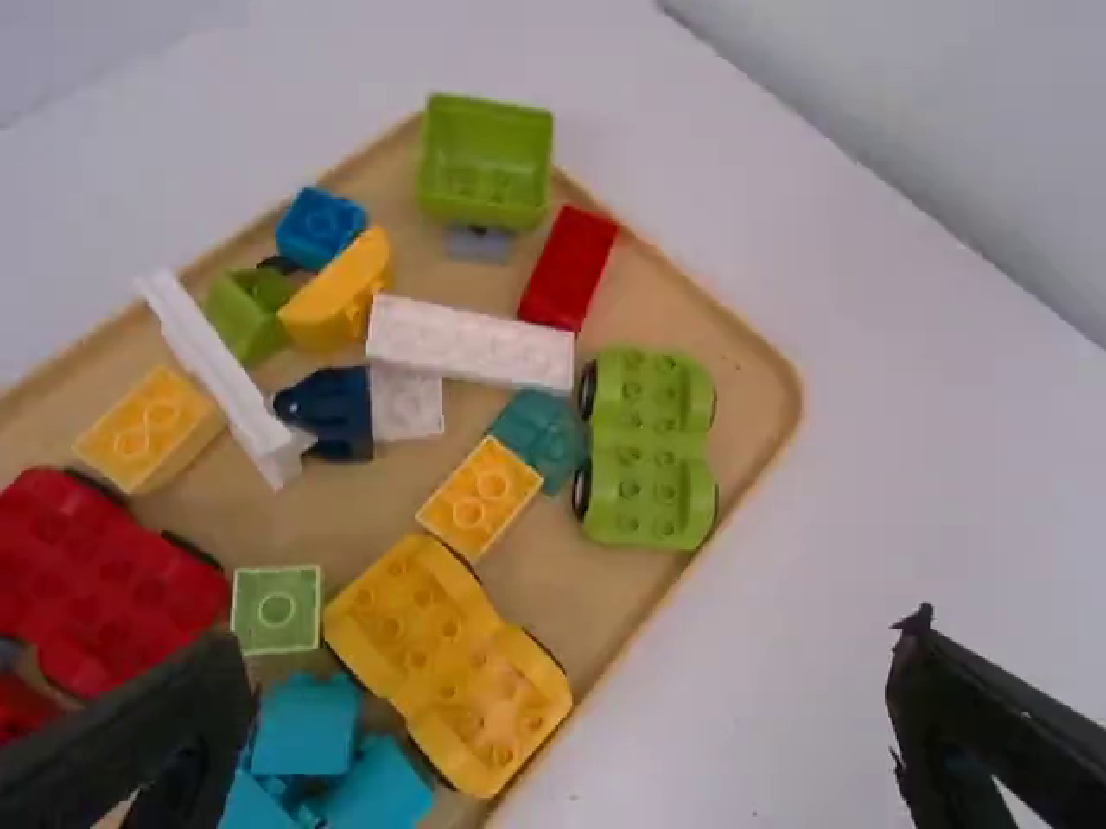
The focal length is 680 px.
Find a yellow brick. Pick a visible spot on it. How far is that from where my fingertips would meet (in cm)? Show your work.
Where the fingertips would meet: at (571, 665), depth ≈ 9.5 cm
Yellow brick: at (479, 498), depth ≈ 28.9 cm
Forward = object depth − fingertip depth = 28.9 − 9.5 = 19.4 cm
Right of the fingertips ≈ -3.8 cm
Down from the fingertips ≈ -0.1 cm
Total distance = √(forward² + right² + down²) = √(19.4² + (-3.8)² + (-0.1)²) = 19.8 cm
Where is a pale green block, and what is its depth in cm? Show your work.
Pixel: (277, 608)
Opposite edges: (230, 612), (319, 609)
Apparent size = √((319 − 230)² + (612 − 609)²) = 89 px
Real size ≈ 3.3 cm
Depth = focal length × real size ÷ apparent size = 680 × 3.3 ÷ 89 = 25.2 cm
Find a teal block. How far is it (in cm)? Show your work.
Pixel: (538, 436)
Opposite edges: (512, 400), (577, 467)
Apparent size = √((577 − 512)² + (467 − 400)²) = 93 px
Real size ≈ 4.3 cm
Depth = focal length × real size ÷ apparent size = 680 × 4.3 ÷ 93 = 31.4 cm
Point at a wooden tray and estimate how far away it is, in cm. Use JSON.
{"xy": [761, 401], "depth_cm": 35.3}
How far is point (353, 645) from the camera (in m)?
0.25
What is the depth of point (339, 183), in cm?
35.7
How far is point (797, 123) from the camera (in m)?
0.44
